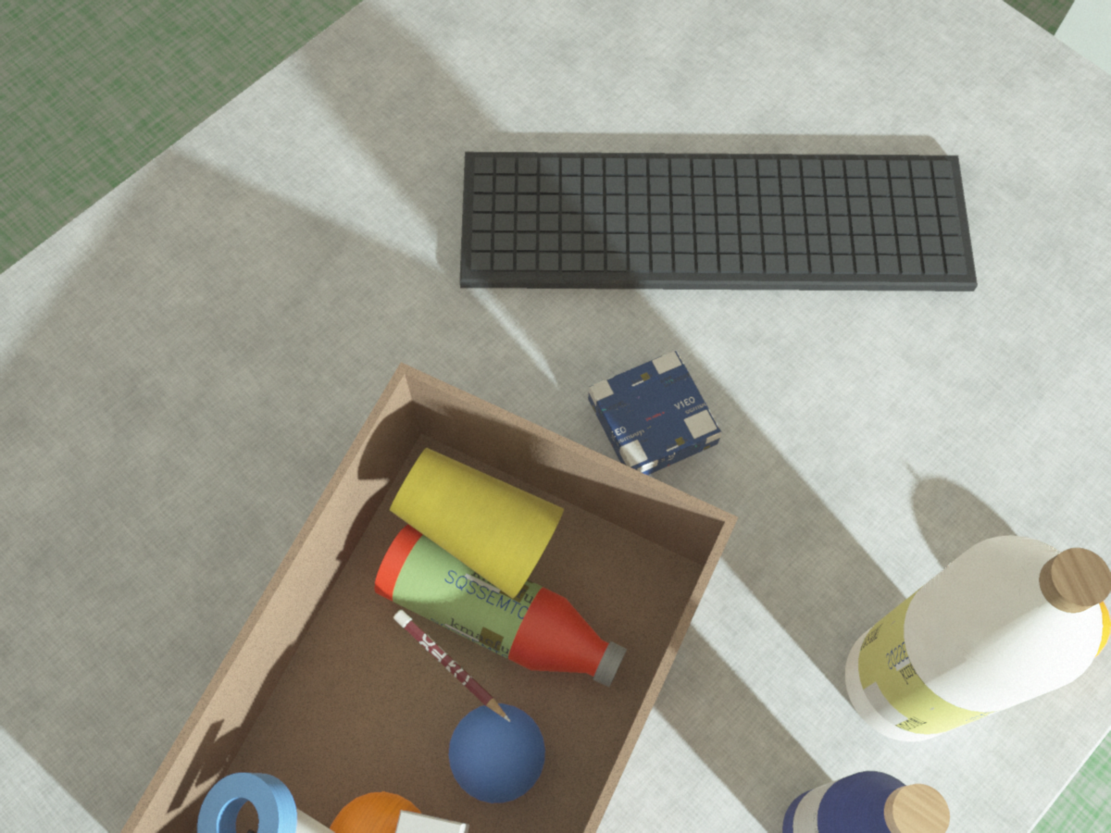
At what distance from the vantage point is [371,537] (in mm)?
903

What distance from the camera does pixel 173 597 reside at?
0.89 metres

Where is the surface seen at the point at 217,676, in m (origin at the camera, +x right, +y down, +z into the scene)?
(-0.216, 0.166, 0.747)

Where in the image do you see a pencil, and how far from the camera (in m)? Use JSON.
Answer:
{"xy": [448, 663], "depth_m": 0.806}

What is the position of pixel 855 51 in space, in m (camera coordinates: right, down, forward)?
(0.279, -0.339, 1.084)

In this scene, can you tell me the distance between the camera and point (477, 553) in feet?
2.59

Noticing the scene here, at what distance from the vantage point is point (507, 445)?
86.1 centimetres

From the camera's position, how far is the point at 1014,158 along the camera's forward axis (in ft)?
3.41

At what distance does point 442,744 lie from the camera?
0.84 metres

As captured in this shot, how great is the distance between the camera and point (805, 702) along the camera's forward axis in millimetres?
861

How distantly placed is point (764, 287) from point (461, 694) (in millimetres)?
416

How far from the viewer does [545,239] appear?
0.99m

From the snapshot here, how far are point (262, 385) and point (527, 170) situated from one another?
11.47 inches

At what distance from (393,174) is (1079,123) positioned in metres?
0.62

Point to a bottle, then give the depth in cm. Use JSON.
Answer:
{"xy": [493, 614], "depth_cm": 82.5}

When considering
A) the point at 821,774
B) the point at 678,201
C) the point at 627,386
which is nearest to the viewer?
the point at 821,774

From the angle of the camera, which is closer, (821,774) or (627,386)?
(821,774)

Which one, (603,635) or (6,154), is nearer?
(603,635)

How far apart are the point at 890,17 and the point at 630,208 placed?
335 millimetres
